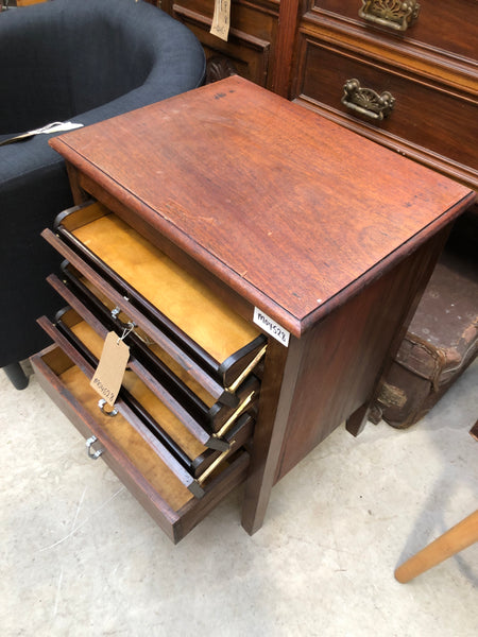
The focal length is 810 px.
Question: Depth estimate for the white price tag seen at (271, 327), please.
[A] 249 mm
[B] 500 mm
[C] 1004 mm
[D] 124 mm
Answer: [C]

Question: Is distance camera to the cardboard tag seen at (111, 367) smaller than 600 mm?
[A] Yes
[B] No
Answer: [B]

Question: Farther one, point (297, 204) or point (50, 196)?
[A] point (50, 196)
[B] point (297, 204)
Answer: [A]

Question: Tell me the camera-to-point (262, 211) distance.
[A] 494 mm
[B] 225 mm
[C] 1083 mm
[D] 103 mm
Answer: [C]

